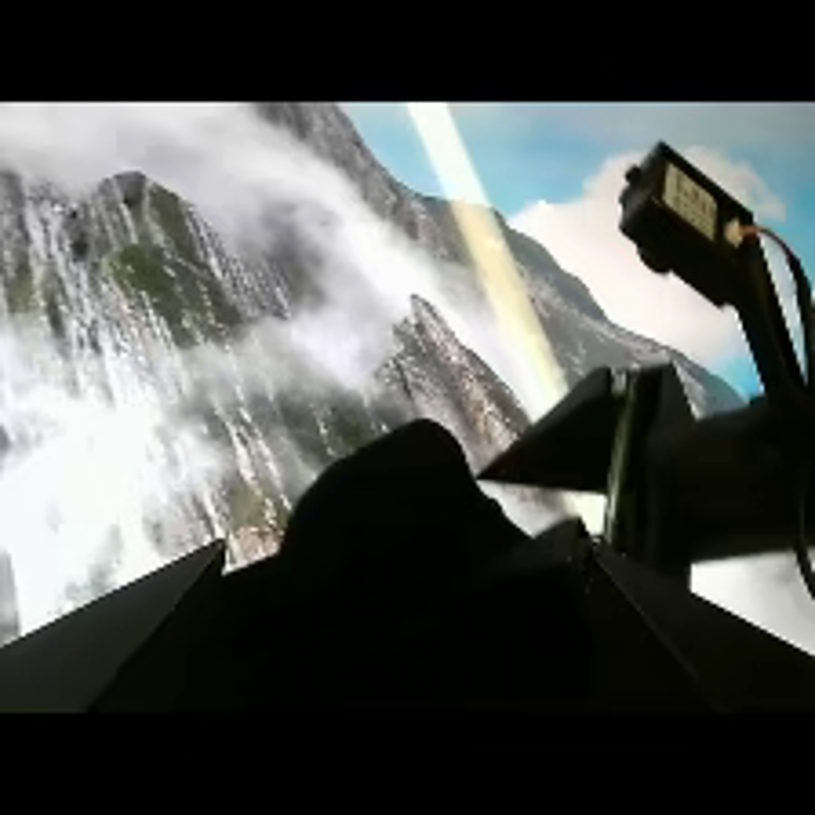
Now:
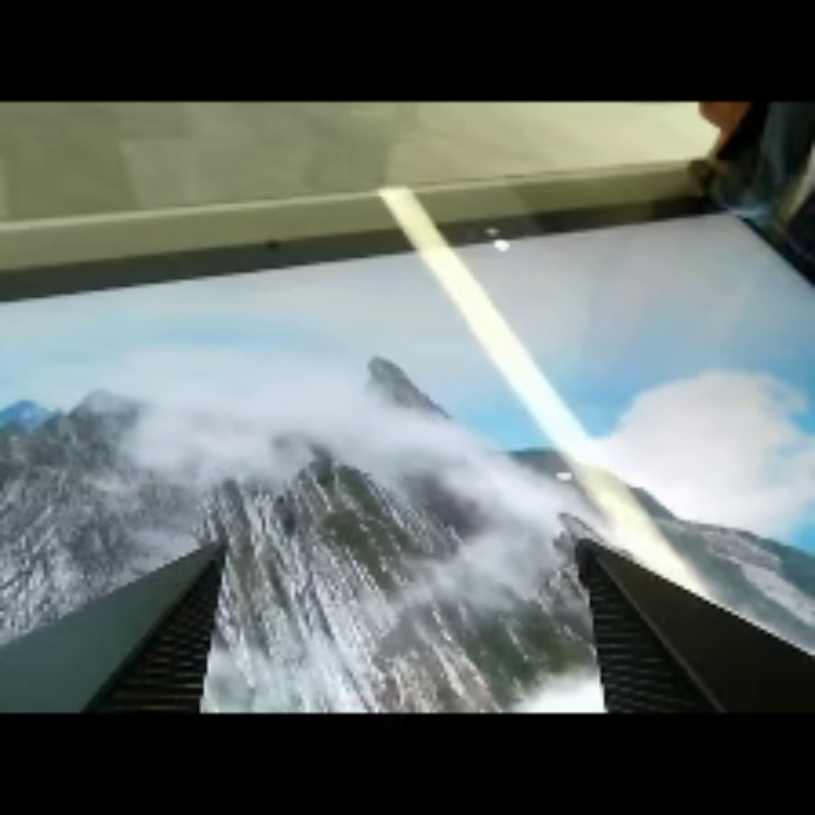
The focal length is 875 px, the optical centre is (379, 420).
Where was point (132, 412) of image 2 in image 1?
out of view
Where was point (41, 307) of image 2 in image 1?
out of view
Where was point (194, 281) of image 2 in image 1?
out of view
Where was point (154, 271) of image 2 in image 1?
out of view
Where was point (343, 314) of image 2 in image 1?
out of view
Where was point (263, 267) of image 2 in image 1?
out of view
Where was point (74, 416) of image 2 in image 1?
out of view
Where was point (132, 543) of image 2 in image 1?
out of view
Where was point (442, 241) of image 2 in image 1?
out of view
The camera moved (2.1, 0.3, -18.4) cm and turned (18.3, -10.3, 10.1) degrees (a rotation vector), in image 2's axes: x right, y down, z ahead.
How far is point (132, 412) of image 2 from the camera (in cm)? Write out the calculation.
Same point in image 1: out of view, so can't triangulate
Estimated depth ≈ 74.2 cm
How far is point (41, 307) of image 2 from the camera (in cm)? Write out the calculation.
Same point in image 1: out of view, so can't triangulate
Estimated depth ≈ 81.5 cm
